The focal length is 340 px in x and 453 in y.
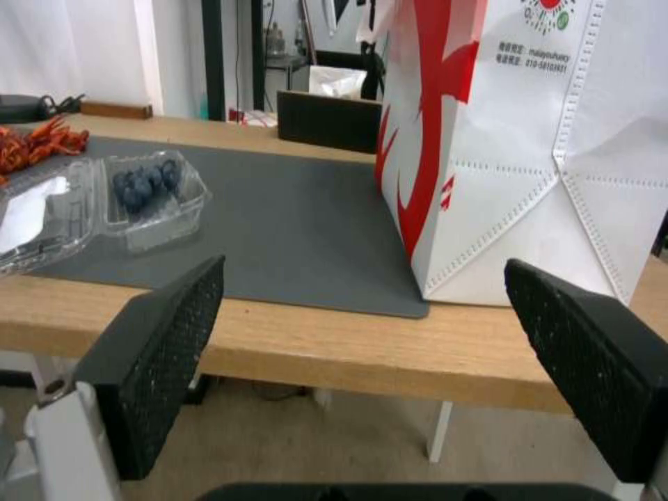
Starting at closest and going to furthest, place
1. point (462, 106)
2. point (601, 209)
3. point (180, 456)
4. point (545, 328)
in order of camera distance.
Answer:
point (545, 328), point (462, 106), point (601, 209), point (180, 456)

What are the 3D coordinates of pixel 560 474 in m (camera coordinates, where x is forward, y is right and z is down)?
(1.123, 0.750, 0.550)

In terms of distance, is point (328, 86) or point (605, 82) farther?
point (328, 86)

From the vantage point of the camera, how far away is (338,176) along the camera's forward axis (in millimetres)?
580

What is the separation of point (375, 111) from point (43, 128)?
585mm

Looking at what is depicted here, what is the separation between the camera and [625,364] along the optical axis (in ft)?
0.241

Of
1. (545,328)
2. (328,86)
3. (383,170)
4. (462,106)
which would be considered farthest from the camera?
(328,86)

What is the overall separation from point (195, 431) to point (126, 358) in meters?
1.190

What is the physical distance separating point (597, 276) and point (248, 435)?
3.468 feet

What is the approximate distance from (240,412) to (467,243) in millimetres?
1082

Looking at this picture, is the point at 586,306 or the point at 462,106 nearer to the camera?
the point at 586,306

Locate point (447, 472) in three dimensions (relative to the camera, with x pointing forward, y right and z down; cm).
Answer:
(108.4, 35.6, 52.5)

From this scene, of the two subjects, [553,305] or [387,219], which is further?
[387,219]

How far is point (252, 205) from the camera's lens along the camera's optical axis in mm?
451

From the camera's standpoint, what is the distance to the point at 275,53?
190.6cm

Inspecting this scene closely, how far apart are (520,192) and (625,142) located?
3.40 inches

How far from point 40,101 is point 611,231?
3.324 ft

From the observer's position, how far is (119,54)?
0.778 metres

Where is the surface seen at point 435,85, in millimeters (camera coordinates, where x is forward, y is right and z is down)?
(291, 86, -111)

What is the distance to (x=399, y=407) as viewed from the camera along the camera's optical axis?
1256 mm

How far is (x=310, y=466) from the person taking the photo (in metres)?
1.054

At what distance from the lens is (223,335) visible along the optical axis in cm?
25.6

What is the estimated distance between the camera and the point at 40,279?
0.948ft
